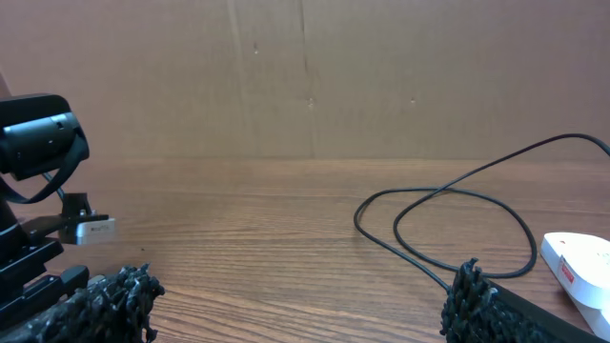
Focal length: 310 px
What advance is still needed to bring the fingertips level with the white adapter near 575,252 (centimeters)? 16.5
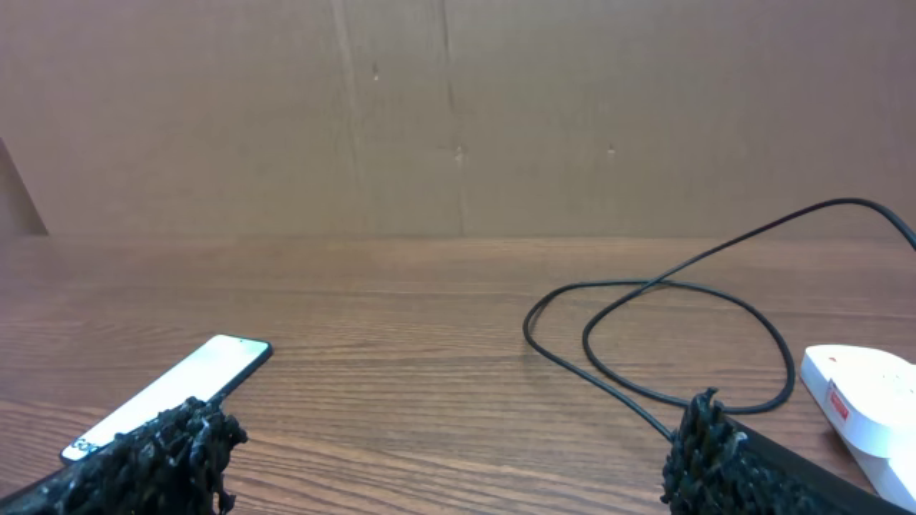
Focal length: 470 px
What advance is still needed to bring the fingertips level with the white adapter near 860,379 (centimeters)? 15.8
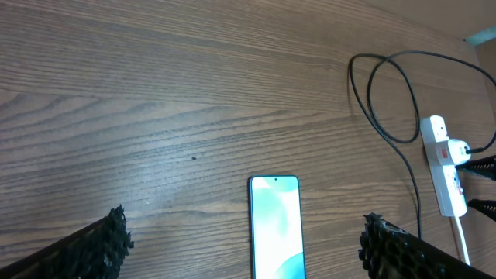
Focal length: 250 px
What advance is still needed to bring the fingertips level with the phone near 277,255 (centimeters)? 14.6
